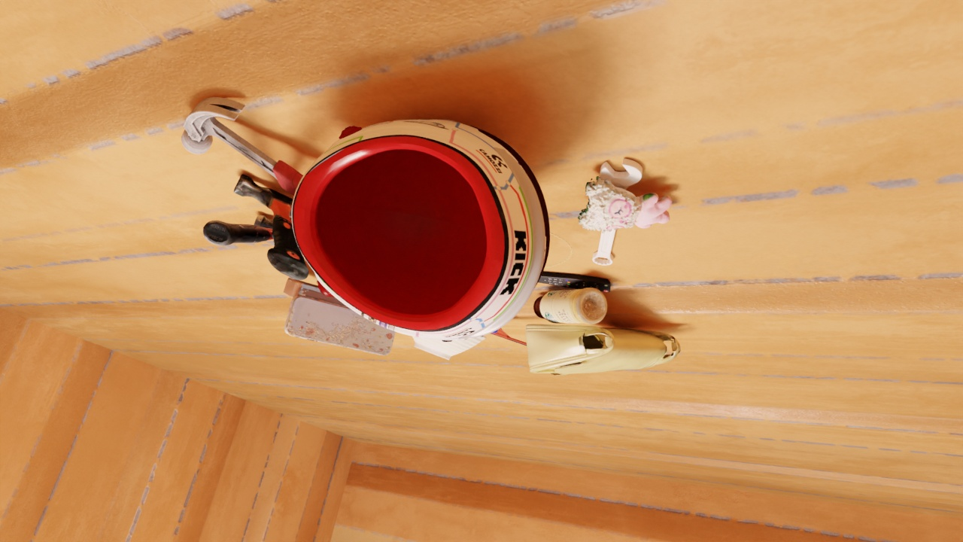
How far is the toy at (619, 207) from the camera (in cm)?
81.5
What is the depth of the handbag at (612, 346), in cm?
118.1
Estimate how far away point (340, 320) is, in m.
1.279
